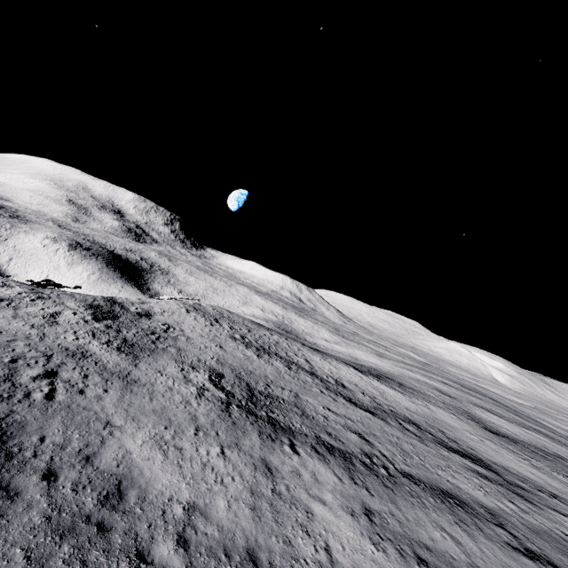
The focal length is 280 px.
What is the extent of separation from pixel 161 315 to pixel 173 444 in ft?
77.0

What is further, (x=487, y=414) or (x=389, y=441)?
(x=487, y=414)

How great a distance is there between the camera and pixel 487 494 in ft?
58.2

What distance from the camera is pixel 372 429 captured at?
22.1m

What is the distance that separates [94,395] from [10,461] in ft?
16.4

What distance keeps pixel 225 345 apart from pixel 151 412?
1778cm

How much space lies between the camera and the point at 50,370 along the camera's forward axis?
13.6 m

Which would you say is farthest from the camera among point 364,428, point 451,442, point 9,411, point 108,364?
point 451,442

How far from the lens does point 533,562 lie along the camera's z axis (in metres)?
12.2

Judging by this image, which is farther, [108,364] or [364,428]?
[364,428]

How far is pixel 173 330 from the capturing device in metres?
28.7

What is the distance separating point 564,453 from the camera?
46156 millimetres

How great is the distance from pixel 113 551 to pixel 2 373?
9.89 metres

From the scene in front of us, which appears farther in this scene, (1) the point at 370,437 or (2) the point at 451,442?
(2) the point at 451,442

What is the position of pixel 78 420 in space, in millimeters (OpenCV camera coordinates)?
(-7749, 5138, 10711)

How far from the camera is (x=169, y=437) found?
38.0 feet

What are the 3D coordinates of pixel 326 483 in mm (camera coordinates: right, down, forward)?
(1852, 8753, 12477)

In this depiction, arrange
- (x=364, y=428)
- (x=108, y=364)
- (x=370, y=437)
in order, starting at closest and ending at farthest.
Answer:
(x=108, y=364) → (x=370, y=437) → (x=364, y=428)

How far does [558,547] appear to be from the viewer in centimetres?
1419

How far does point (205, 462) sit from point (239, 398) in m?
7.54

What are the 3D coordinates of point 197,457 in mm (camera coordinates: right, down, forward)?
(-3347, 6711, 10984)

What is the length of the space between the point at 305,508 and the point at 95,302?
26.8 meters

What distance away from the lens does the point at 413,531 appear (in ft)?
37.2
